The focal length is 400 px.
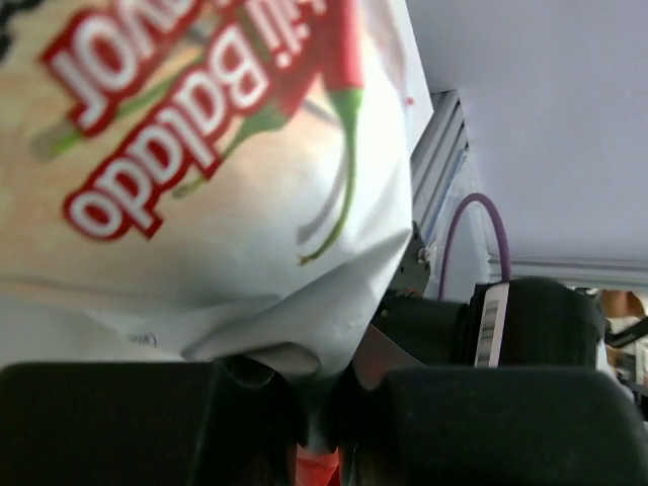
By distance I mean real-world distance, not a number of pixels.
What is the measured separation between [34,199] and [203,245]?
1.08 inches

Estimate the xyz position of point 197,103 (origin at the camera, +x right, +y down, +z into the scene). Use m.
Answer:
(-0.021, -0.023, 0.064)

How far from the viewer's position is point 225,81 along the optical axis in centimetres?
6.5

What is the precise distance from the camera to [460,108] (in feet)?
1.579

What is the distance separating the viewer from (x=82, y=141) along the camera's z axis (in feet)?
0.202

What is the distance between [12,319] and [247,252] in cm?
9.2

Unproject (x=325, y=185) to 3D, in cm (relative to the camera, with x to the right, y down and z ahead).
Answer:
(0.0, -1.2, 7.6)

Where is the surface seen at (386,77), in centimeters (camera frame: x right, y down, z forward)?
(1.2, -3.4, 8.0)

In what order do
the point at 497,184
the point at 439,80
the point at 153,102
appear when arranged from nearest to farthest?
the point at 153,102, the point at 439,80, the point at 497,184

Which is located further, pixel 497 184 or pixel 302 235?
pixel 497 184

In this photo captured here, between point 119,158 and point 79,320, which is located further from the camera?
point 79,320

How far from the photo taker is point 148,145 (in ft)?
0.208

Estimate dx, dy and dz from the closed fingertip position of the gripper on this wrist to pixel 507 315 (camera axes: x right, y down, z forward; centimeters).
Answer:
(10.7, 2.0, 7.8)

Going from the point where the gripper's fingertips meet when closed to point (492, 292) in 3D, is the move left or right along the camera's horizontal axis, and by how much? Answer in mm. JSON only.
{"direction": "right", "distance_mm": 105}

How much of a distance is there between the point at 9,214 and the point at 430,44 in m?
0.464

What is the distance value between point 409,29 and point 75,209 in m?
0.363

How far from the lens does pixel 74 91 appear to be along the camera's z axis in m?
0.059

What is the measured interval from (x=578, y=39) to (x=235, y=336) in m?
0.453

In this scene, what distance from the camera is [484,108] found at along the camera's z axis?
1.528ft

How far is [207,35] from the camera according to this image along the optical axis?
0.207ft

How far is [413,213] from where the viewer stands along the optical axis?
375 millimetres

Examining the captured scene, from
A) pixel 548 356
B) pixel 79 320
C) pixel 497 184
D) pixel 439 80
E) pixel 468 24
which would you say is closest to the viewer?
pixel 79 320

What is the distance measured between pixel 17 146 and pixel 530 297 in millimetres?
237

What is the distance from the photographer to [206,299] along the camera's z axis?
0.077m

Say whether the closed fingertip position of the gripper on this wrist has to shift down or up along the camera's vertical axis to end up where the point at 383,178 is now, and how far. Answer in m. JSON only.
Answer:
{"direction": "up", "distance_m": 0.034}

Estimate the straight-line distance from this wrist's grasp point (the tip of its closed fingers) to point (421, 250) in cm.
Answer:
23.3

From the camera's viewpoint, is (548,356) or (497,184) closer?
(548,356)
